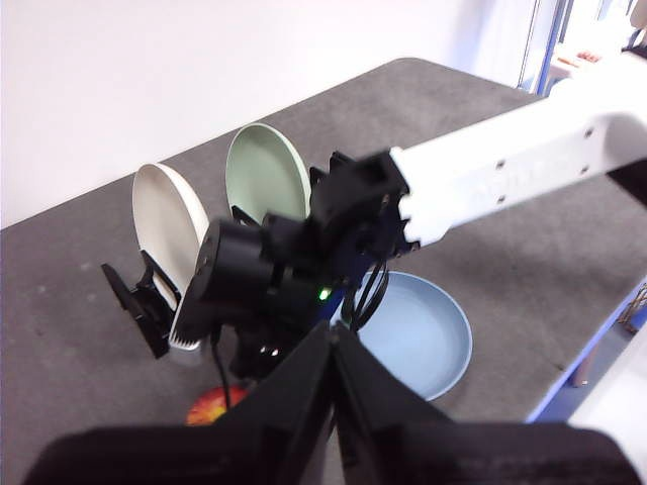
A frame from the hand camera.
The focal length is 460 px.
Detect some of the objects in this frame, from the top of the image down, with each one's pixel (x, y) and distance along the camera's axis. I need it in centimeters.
1. blue plate: [419, 332], 56.7 cm
2. red apple: [208, 407], 46.0 cm

